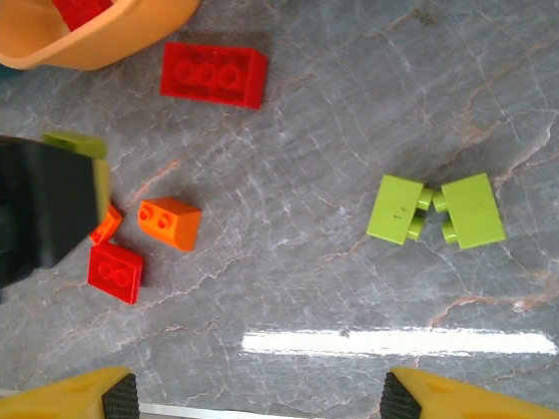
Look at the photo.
[request] If y increases upward from the bottom of the image, is the y of the small green square brick near (401, 195) minus the y of the red lego near (198, 72) negative or positive?
[reply] negative
[request] If you nudge a selection box from the small green square brick near (401, 195) to the red lego near (198, 72) on this image using arrow keys, do you press left or right?
[reply] left
[request] Do you disagree or agree: the gripper isn't to the left of the small green square brick near (401, 195) in the wrist camera image.
[reply] disagree
